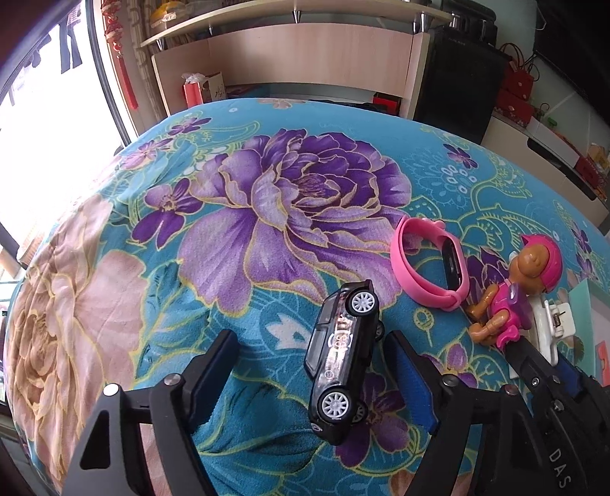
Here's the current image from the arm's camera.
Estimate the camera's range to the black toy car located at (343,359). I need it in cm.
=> 8.4 centimetres.
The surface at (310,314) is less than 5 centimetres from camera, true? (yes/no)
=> No.
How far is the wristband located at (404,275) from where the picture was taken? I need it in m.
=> 0.125 metres.
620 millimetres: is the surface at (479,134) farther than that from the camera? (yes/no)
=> Yes.
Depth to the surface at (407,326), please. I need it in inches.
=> 4.7 inches.
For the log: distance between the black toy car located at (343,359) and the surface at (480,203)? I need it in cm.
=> 19.8 centimetres.
